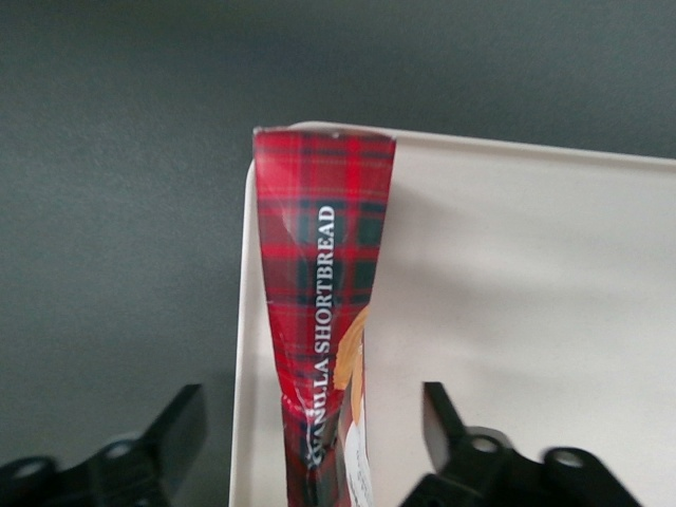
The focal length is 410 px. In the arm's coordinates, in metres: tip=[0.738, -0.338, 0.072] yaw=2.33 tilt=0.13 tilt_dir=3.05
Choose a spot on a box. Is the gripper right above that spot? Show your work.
Box: at (322, 275)
Spot straight below the gripper: (310, 390)
Gap right in the picture ≈ 0.002 m
Gap up in the picture ≈ 0.053 m
Picture right, in the arm's axes = (cos(yaw), sin(yaw)) = (cos(2.33), sin(2.33)) = (-0.688, 0.725)
Picture up, in the arm's axes = (-sin(yaw), cos(yaw)) = (-0.725, -0.688)
Move = gap right × picture right + gap up × picture up = 0.002 × (-0.688, 0.725) + 0.053 × (-0.725, -0.688) = (-0.040, -0.035) m
Goal = tip + move = (0.738, -0.338) + (-0.040, -0.035) = (0.698, -0.373) m
Length of the move = √((-0.040)² + (-0.035)²) = 0.053 m
Lined up (within 0.02 m)? 0.053 ≥ 0.02, so no
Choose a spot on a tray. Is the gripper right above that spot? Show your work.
Tray: at (527, 317)
Spot straight below the gripper: (310, 390)
Gap right in the picture ≈ 0.128 m
Gap up in the picture ≈ 0.011 m
Picture right, in the arm's axes = (cos(yaw), sin(yaw)) = (cos(2.33), sin(2.33)) = (-0.688, 0.725)
Picture up, in the arm's axes = (-sin(yaw), cos(yaw)) = (-0.725, -0.688)
Move = gap right × picture right + gap up × picture up = 0.128 × (-0.688, 0.725) + 0.011 × (-0.725, -0.688) = (-0.096, 0.085) m
Goal = tip + move = (0.738, -0.338) + (-0.096, 0.085) = (0.642, -0.253) m
Length of the move = √((-0.096)² + 0.085²) = 0.128 m
Lined up (within 0.02 m)? 0.128 ≥ 0.02, so no
